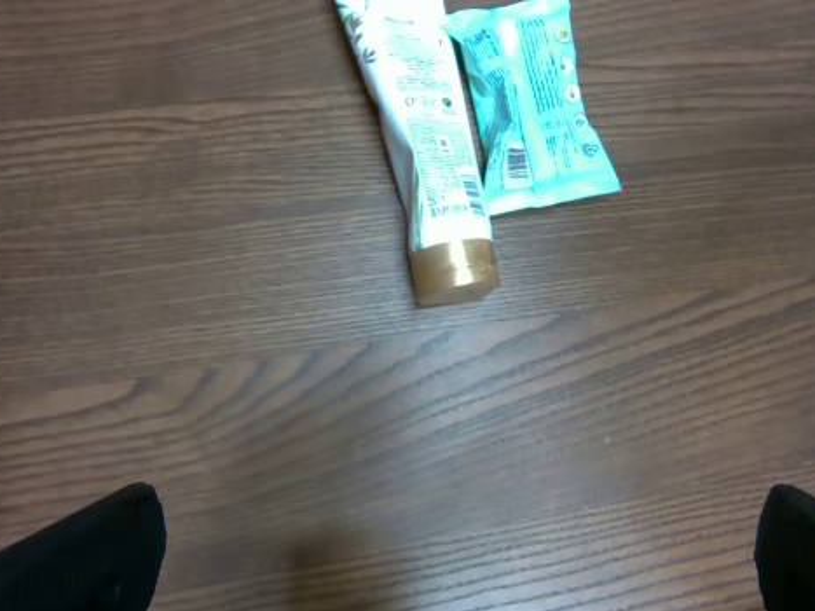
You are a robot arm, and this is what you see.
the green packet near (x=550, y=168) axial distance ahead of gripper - 27 centimetres.
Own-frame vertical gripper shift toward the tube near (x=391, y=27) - Up.
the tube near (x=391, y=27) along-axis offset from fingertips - 30 centimetres.
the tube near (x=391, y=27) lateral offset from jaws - Left by 3 centimetres.
